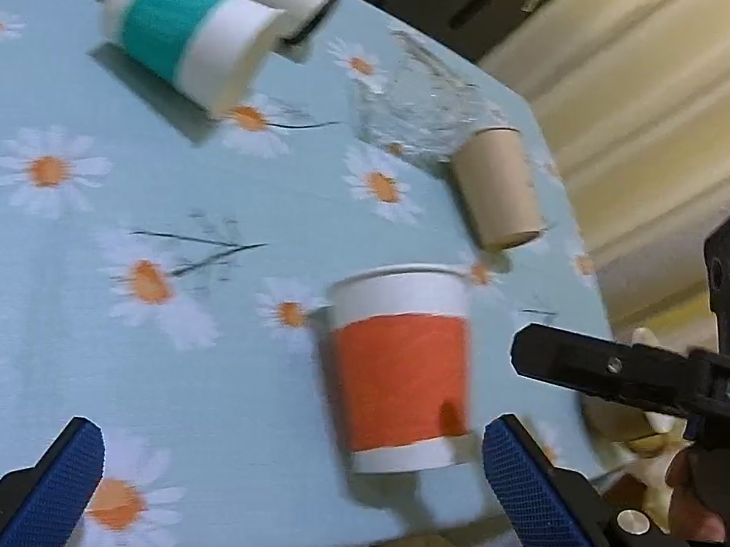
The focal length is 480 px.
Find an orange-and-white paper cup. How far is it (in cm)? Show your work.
Position in the image: (400, 319)
Edges: (398, 265), (406, 471)
Size in the image = √((406 − 398)² + (471 − 265)²) = 206 px
Real size ≈ 9.1 cm
Depth = focal length × real size ÷ size in the image = 480 × 9.1 ÷ 206 = 21.2 cm
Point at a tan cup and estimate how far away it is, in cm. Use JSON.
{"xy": [490, 165], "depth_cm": 34.1}
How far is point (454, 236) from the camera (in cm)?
35.6
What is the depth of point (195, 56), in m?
0.222
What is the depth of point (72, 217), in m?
0.204
